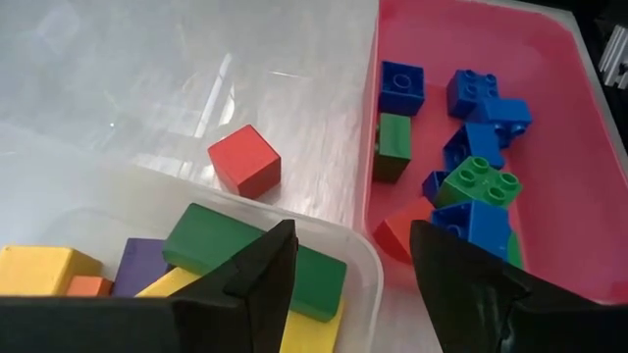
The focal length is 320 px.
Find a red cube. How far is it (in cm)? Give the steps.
Pixel: (246, 159)
Edge pixels: (228, 135), (265, 192)
Apparent size = √((265 - 228)² + (192 - 135)²) = 68 px
Real size ≈ 4.1 cm
Depth = focal length · real size / apparent size = 320 · 4.1 / 68 = 19.3 cm
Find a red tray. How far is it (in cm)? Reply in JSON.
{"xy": [589, 147], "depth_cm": 17.4}
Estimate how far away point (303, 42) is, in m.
0.27
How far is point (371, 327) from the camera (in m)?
0.11
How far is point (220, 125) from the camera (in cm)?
22.1
